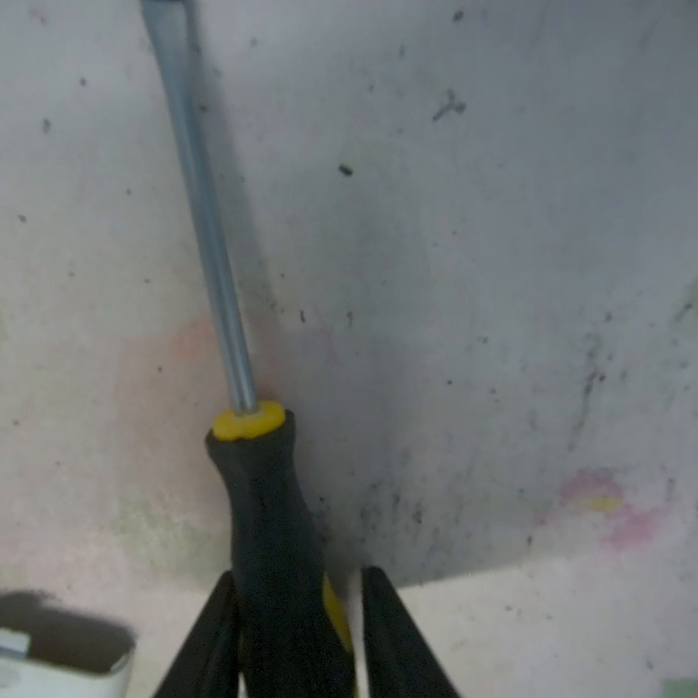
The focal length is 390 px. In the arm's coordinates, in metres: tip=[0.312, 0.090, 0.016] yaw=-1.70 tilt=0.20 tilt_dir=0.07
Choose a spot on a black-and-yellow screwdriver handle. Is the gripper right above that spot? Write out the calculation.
Black-and-yellow screwdriver handle: pixel (295, 645)
Spot straight below the gripper: (294, 590)
Error right in the image ≈ 0.000 m
Error up in the image ≈ 0.005 m (measured parallel to the ground, though from here the point appears below the landing spot)
Image right, in the arm's axes = (cos(yaw), sin(yaw)) = (cos(-1.70), sin(-1.70)) = (-0.129, -0.992)
Image up, in the arm's axes = (-sin(yaw), cos(yaw)) = (0.992, -0.129)
Move = error right × image right + error up × image up = 0.000 × (-0.129, -0.992) + 0.005 × (0.992, -0.129) = (0.005, -0.001) m
New position = tip + move = (0.312, 0.090) + (0.005, -0.001) = (0.317, 0.089) m
Length of the move = √(0.005² + (-0.001)²) = 0.005 m
Lined up (within 0.02 m)? 0.005 < 0.02, so yes
